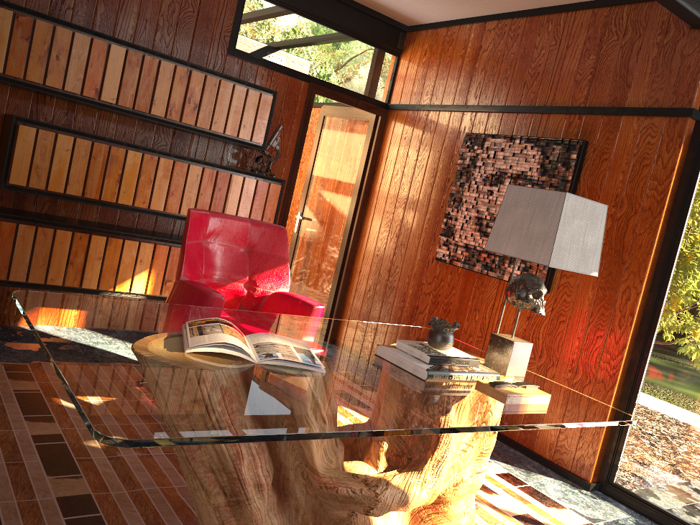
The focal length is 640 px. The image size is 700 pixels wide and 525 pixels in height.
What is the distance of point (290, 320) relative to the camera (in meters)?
2.59

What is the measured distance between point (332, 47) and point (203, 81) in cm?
120

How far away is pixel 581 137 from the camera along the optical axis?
3.58 meters

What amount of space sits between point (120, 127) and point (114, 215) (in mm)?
540

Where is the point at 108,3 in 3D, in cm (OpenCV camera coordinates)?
(-140, -151, 369)

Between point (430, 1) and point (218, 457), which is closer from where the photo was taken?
point (218, 457)

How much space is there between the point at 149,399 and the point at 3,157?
2.55 metres

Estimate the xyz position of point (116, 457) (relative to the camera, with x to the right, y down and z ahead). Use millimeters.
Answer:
(-896, 748, 2449)

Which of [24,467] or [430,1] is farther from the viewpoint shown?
[430,1]

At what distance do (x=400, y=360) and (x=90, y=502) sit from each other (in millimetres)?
1131

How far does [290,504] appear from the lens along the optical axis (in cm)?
212

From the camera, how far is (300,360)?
1.93 metres

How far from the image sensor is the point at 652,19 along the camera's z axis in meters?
3.32

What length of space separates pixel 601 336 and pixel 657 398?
392 millimetres

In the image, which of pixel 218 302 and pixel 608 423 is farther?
pixel 218 302

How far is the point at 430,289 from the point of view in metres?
4.37

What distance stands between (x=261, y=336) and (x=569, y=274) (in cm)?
206

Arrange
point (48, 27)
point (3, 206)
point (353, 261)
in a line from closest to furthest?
1. point (48, 27)
2. point (3, 206)
3. point (353, 261)

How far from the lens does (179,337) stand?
195 centimetres

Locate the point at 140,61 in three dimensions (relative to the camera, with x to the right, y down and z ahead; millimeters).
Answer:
(-1173, -1127, 3553)

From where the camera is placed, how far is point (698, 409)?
2.98 metres

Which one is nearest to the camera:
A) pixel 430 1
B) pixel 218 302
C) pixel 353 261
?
pixel 218 302

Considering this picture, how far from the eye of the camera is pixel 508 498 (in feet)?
9.60
